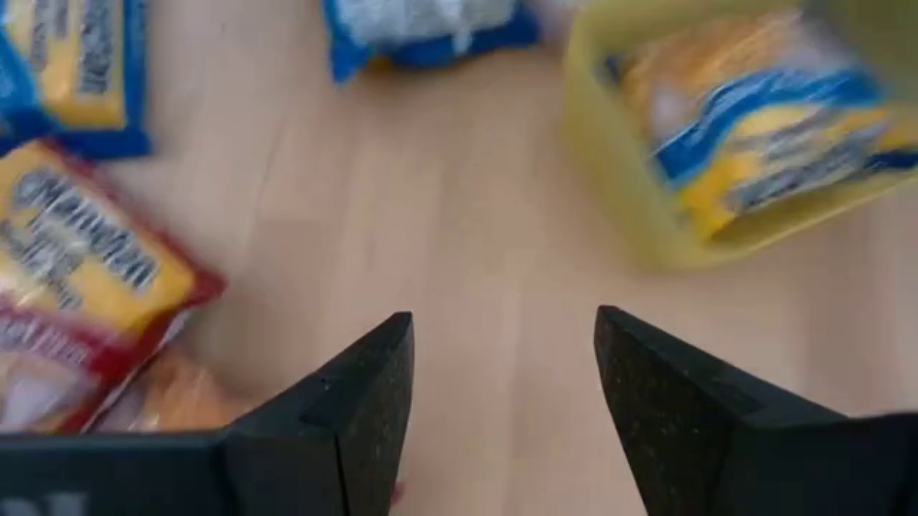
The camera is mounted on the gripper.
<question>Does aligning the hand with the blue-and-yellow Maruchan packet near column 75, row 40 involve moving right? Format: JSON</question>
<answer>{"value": false}</answer>
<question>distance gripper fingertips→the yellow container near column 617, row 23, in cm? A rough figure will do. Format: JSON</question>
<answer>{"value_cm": 18}</answer>
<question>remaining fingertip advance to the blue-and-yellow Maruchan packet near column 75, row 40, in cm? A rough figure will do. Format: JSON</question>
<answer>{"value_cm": 16}</answer>
